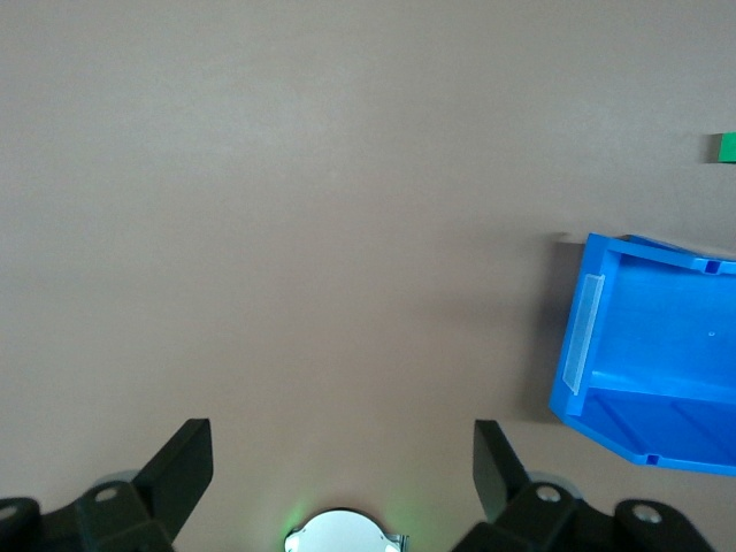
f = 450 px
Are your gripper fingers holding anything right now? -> No, nothing is held.
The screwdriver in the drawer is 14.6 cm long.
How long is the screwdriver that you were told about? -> The screwdriver is 14.6 cm long.
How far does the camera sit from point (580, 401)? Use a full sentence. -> Along the camera's viewing axis, point (580, 401) is 21.0 inches out.
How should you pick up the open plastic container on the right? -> Grip it by its rim.
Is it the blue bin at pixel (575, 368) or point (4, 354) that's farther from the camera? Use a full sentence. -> Between the blue bin at pixel (575, 368) and point (4, 354), the more distant from the lens is point (4, 354).
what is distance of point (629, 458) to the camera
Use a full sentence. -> Relative to the camera, point (629, 458) sits at a depth of 18.9 inches.
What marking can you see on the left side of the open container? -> There is a pale, translucent rectangular strip along it.
